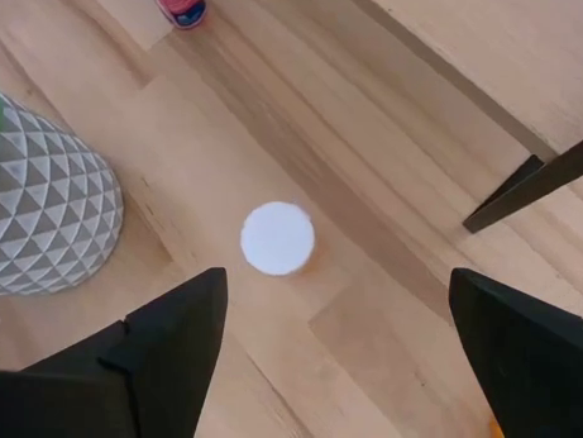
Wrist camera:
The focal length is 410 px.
1. What is the forward (approach-axis) distance from the jaw tips to the potted plant?
[A] 4.6 inches
[B] 1.5 inches
[C] 2.6 inches
[D] 8.1 inches
[A] 4.6 inches
2. Tell me if the potted plant is further right than the fingers.
[A] Yes
[B] No
[B] No
